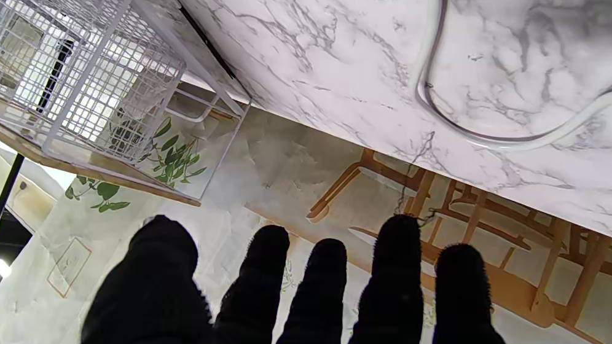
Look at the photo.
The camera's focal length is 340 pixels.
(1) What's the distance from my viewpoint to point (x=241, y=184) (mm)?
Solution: 743
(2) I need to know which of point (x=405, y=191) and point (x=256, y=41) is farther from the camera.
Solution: point (x=405, y=191)
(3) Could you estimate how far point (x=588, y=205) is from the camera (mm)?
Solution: 309
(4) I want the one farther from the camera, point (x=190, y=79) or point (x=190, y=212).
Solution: point (x=190, y=212)
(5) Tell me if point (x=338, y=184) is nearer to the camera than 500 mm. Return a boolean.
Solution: false
